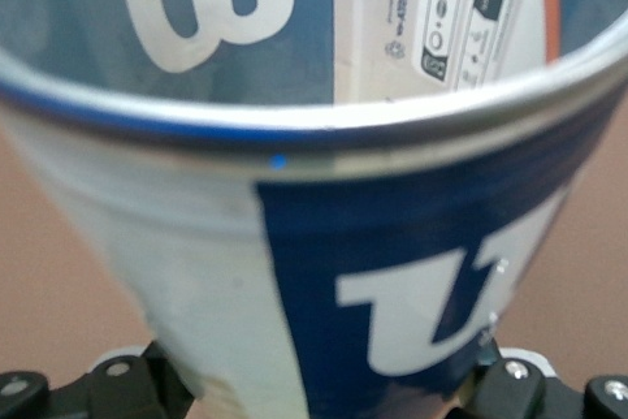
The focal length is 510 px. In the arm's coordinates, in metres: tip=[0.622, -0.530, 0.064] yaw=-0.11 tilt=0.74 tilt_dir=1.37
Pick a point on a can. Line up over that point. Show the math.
Can: pixel (311, 67)
Where the gripper would land: (328, 376)
Gap right in the image ≈ -0.009 m
Gap up in the image ≈ 0.071 m
Image right, in the arm's axes = (cos(yaw), sin(yaw)) = (cos(-0.11), sin(-0.11)) = (0.994, -0.110)
Image up, in the arm's axes = (-sin(yaw), cos(yaw)) = (0.110, 0.994)
Move = gap right · image right + gap up · image up = -0.009 · (0.994, -0.110) + 0.071 · (0.110, 0.994) = (-0.001, 0.072) m
Target = tip + move = (0.622, -0.530) + (-0.001, 0.072) = (0.621, -0.458) m
Distance to move = √((-0.001)² + 0.072²) = 0.072 m
Lined up already (within 0.02 m)? 0.072 ≥ 0.02, so no
